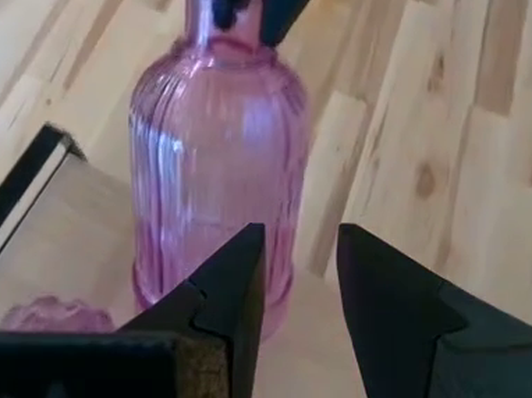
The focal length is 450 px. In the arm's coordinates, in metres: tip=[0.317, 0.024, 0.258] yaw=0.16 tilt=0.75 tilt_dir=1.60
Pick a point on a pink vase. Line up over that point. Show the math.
Pink vase: at (217, 103)
Spot straight below the gripper: (242, 320)
Gap right in the image ≈ -0.023 m
Gap up in the image ≈ 0.041 m
Image right, in the arm's axes = (cos(yaw), sin(yaw)) = (cos(0.16), sin(0.16)) = (0.987, 0.159)
Image up, in the arm's axes = (-sin(yaw), cos(yaw)) = (-0.159, 0.987)
Move = gap right × image right + gap up × image up = -0.023 × (0.987, 0.159) + 0.041 × (-0.159, 0.987) = (-0.029, 0.037) m
Goal = tip + move = (0.317, 0.024) + (-0.029, 0.037) = (0.288, 0.061) m
Distance to move = √((-0.029)² + 0.037²) = 0.047 m
Lined up to begin with (within 0.02 m)? 0.047 ≥ 0.02, so no
